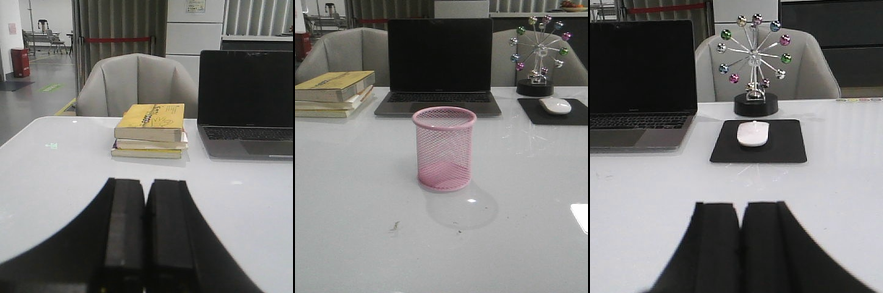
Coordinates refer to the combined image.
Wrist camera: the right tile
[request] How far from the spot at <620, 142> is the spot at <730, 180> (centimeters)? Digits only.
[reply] 25.2
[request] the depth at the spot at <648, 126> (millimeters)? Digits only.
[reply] 738
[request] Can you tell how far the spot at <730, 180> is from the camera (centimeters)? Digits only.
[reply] 53.9
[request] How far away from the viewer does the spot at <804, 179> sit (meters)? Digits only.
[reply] 0.531
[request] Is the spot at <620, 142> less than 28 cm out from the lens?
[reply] No.
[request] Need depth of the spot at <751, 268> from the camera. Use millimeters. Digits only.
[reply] 88
